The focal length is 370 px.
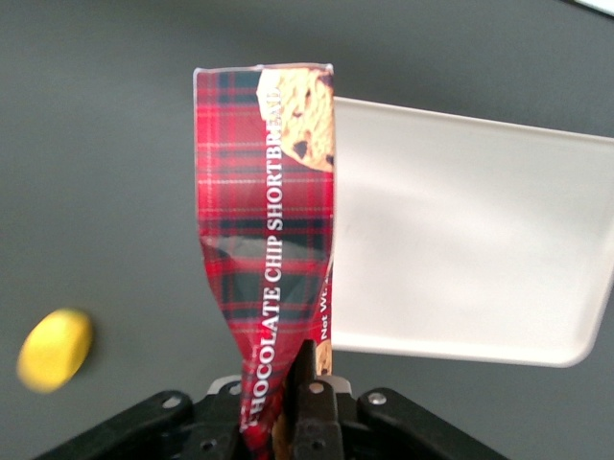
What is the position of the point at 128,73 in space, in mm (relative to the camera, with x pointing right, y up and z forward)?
(-180, 160, 366)

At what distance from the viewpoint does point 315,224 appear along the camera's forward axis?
0.097 meters

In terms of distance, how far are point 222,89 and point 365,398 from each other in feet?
0.312

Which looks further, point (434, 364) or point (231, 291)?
point (434, 364)

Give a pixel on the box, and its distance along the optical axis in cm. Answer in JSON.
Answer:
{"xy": [272, 241], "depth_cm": 9.7}

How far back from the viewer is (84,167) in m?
0.382

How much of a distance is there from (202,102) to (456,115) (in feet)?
1.160

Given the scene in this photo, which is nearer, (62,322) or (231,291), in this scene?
(231,291)

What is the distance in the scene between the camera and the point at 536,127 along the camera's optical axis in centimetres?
39.3

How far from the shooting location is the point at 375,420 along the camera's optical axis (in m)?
0.102

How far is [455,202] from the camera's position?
408 mm

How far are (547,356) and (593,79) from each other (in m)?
0.322

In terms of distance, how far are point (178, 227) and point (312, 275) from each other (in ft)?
1.096

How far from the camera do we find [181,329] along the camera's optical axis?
1.395ft

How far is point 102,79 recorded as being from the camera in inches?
14.41

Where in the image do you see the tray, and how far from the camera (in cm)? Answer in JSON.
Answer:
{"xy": [460, 241], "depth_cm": 41.9}

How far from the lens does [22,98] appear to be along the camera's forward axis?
366mm

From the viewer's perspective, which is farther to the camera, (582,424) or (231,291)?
(582,424)

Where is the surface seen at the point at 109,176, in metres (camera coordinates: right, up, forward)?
(-0.208, 0.061, 0.386)
